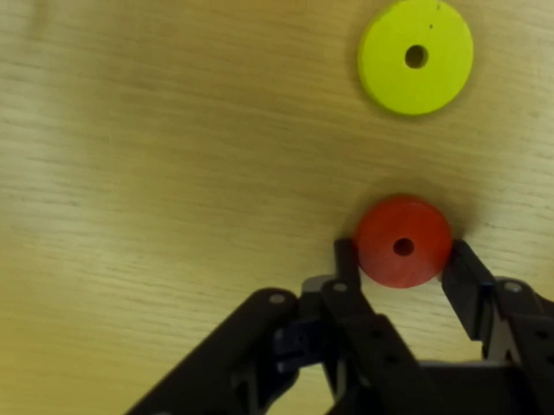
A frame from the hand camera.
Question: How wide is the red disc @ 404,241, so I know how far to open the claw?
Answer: Close to 0.035 m.

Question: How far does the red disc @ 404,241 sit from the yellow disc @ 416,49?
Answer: My estimate is 0.069 m.

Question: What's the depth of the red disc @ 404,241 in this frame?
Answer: Looks like 0.162 m.

